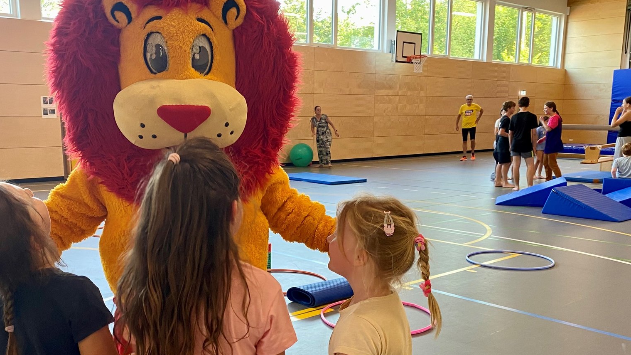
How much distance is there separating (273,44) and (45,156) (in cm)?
996

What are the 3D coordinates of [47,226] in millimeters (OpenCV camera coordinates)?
(-778, 143, 1646)

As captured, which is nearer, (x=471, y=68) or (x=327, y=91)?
(x=327, y=91)

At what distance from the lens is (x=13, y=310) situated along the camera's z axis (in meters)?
1.32

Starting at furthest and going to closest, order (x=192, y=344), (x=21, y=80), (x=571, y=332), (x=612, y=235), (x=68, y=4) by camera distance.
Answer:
(x=21, y=80)
(x=612, y=235)
(x=571, y=332)
(x=68, y=4)
(x=192, y=344)

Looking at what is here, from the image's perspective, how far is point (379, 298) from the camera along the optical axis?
1510mm

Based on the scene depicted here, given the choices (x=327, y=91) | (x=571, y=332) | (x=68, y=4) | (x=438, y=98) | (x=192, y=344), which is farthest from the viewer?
(x=438, y=98)

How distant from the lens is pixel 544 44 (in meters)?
21.7

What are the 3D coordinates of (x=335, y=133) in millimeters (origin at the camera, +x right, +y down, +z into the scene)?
(516, -1158, 15323)

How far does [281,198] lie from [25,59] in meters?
9.73

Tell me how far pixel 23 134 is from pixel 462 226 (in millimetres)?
7967

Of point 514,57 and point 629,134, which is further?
point 514,57

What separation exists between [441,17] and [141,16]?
1699 cm

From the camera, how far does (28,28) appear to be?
33.5 ft

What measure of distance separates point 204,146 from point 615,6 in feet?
74.8

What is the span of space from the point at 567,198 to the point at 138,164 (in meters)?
7.05

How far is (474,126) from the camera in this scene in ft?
55.6

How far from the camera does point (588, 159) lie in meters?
15.1

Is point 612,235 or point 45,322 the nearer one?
point 45,322

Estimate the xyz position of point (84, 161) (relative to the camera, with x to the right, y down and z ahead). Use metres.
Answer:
(-0.81, -0.05, 1.99)

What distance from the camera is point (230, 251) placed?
1295mm

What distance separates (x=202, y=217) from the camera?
4.07 ft

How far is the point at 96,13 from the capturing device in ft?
6.29
